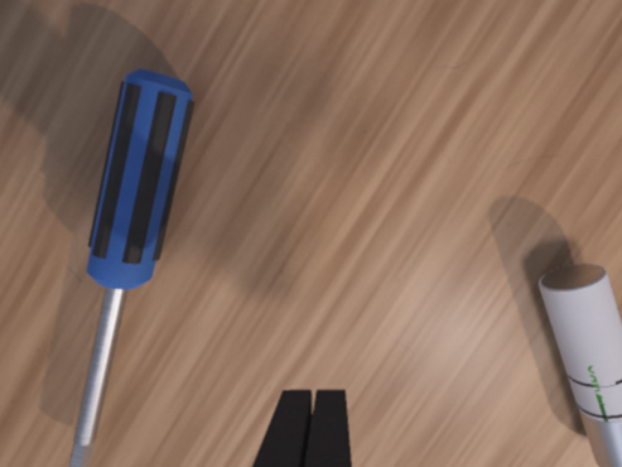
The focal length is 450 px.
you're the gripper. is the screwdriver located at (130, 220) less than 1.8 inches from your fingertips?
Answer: No.
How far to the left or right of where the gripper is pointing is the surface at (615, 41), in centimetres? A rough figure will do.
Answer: 10 centimetres right.
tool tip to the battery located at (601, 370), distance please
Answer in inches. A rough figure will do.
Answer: About 4 inches.
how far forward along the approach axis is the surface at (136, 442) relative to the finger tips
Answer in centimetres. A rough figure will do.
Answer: About 5 centimetres.
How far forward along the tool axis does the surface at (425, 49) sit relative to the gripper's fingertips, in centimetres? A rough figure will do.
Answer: About 5 centimetres.
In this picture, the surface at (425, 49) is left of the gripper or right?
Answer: Right.
